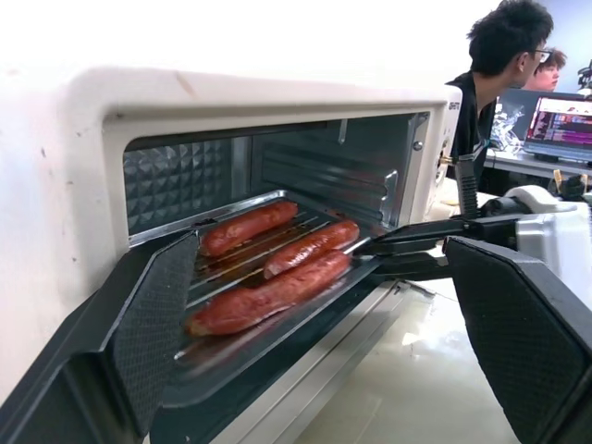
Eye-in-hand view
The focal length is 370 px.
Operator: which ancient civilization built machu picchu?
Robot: the inca built machu picchu in the 15th century.
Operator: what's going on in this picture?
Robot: a robot gripper's camera looks into an open white toaster oven with food on a rack, with another robot arm reaching in and people in the background.
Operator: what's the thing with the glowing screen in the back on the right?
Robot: it looks like a laptop or computer monitor sitting on a desk.
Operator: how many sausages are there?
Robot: three sausages
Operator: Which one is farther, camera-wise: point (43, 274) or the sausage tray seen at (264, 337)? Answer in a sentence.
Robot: The sausage tray seen at (264, 337) lies farther out.
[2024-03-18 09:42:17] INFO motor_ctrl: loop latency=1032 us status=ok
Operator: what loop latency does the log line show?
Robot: the loop latency is 1032 us.
